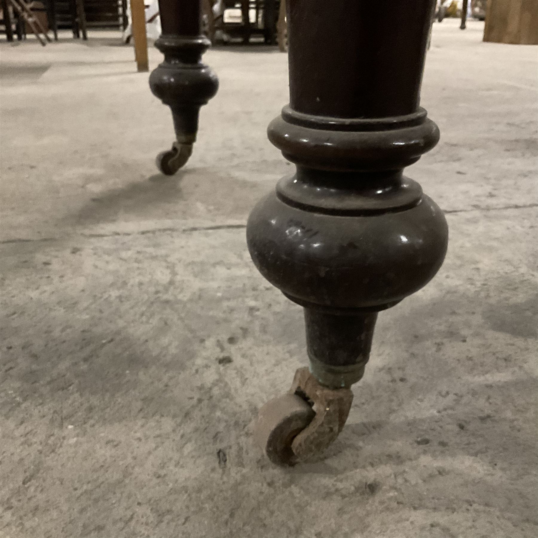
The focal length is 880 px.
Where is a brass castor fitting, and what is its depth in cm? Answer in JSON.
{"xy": [302, 420], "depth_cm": 47.8}
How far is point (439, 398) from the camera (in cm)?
52.8
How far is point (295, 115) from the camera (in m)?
0.418
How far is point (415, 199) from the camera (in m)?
0.427
